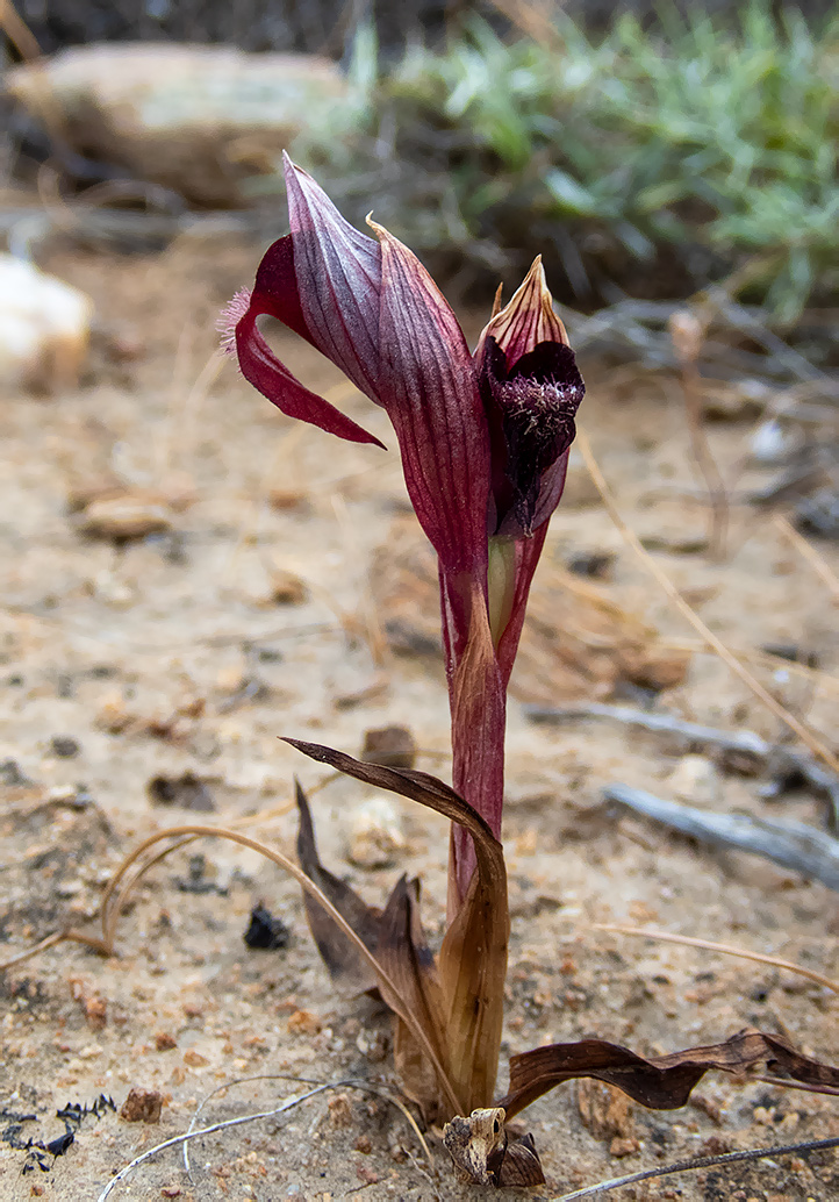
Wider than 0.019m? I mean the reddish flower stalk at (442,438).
yes

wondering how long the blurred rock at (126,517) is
approximately 0.028m

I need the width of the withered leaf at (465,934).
approximately 0.009m

